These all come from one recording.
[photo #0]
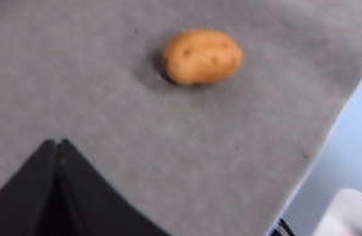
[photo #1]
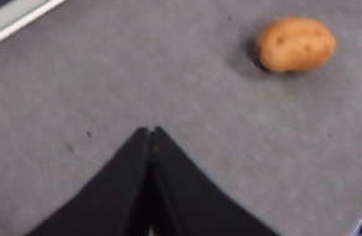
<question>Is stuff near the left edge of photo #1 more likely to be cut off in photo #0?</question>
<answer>Yes.</answer>
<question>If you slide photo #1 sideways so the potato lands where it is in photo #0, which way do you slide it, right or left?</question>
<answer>Left.</answer>
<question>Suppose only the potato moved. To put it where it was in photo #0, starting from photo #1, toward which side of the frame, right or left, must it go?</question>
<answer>Left.</answer>
